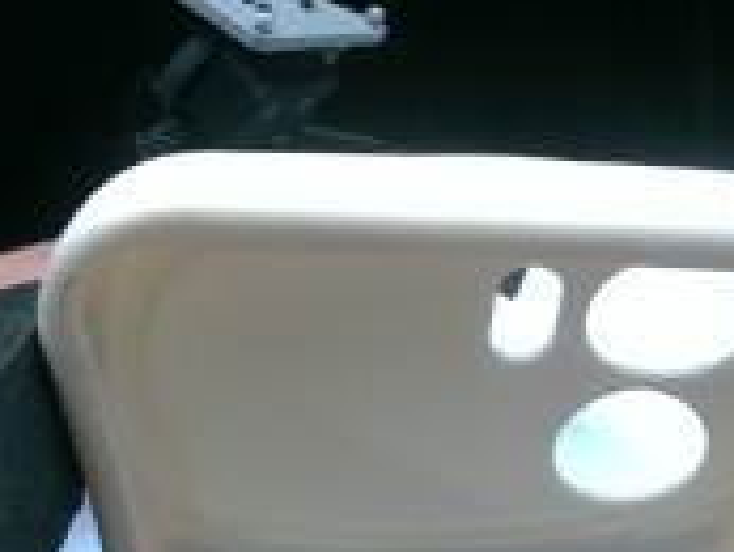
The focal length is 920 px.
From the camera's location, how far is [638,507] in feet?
0.308

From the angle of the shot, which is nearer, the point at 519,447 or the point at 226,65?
the point at 519,447

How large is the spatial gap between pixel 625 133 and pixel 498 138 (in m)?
0.230

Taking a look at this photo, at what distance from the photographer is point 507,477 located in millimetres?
91

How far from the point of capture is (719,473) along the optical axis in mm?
92

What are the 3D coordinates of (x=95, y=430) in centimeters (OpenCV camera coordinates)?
(-2.5, 1.4, 8.6)

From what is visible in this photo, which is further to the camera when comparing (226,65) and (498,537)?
(226,65)

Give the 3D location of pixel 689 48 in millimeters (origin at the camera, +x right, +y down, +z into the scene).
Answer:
(491, -345, 1397)

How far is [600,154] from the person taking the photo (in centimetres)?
139.6

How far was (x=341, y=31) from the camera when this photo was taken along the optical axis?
282 mm

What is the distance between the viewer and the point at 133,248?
7.6 cm

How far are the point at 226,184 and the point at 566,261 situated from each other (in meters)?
0.029

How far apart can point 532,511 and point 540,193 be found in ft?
0.112

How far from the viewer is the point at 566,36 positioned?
130.7cm

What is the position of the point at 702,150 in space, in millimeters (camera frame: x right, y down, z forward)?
(538, -200, 1469)

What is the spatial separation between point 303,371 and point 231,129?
197 mm

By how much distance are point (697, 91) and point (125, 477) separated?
1479 mm

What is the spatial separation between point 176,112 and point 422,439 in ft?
0.698

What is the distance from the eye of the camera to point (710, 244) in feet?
0.257

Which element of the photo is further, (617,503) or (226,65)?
(226,65)

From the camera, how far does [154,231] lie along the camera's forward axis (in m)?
0.075
